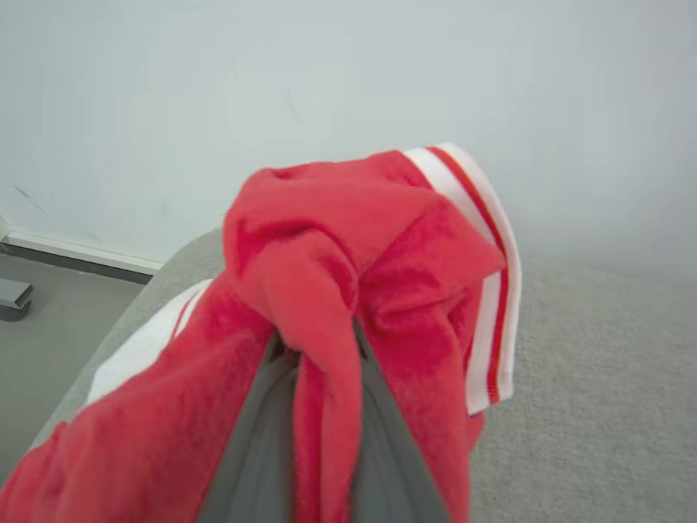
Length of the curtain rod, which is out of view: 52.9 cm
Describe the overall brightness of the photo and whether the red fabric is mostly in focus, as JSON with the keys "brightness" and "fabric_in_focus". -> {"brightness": "bright", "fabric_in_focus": true}
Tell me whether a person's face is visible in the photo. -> No, there is no face visible in the photo.
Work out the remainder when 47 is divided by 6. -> It is 5
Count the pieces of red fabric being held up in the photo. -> One piece
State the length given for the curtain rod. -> The curtain rod's length is given as 52.9 cm.
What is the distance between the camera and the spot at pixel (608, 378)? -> Approx. 17.3 cm.
